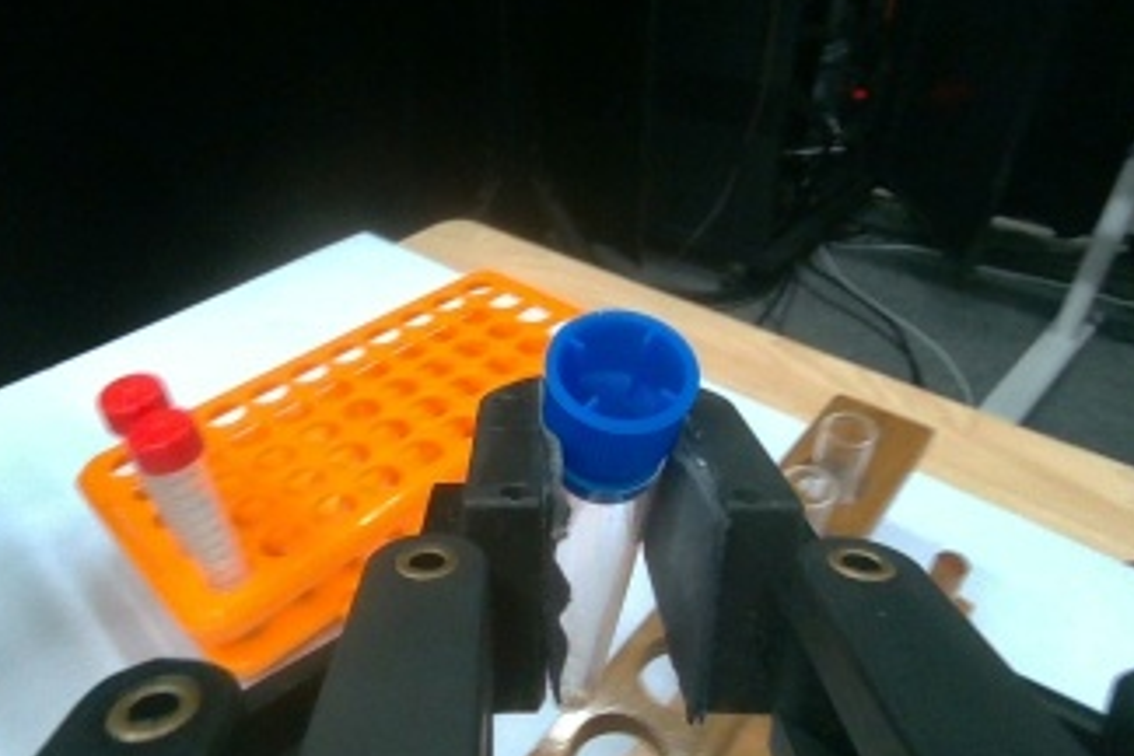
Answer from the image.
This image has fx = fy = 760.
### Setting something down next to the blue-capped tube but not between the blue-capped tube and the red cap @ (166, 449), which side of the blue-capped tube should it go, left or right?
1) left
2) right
2)

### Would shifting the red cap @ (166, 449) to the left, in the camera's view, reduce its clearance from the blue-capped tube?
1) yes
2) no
2)

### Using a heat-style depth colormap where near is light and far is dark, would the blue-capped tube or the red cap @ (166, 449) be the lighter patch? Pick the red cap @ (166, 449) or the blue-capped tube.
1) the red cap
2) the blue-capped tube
2)

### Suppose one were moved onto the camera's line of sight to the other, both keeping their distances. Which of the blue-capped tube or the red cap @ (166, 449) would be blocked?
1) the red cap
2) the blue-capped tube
1)

